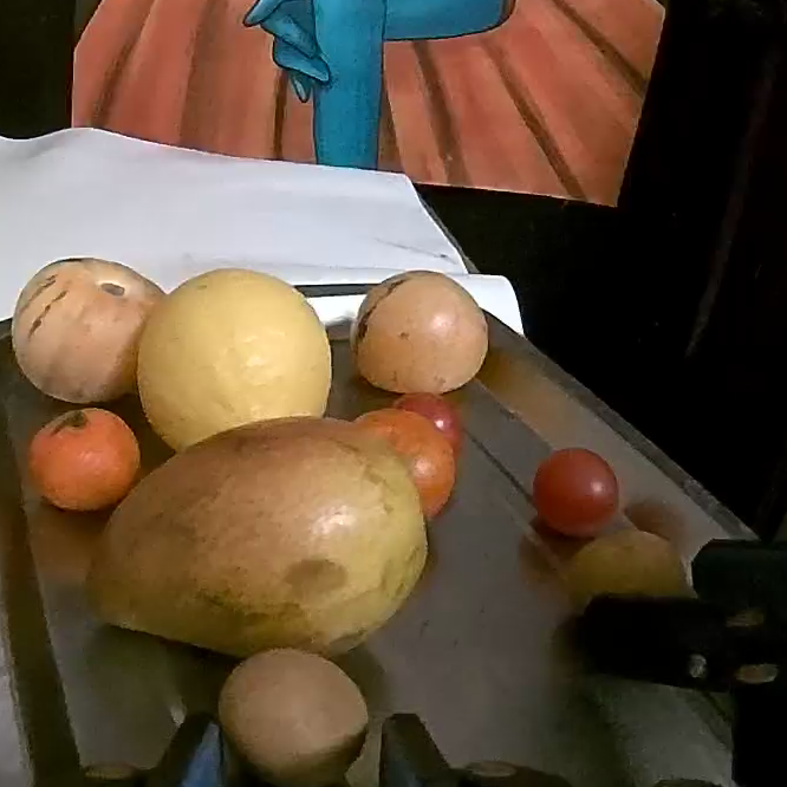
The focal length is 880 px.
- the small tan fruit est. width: 2.8 cm.
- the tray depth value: 20.2 cm.
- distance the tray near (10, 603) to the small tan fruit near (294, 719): 8.6 cm.
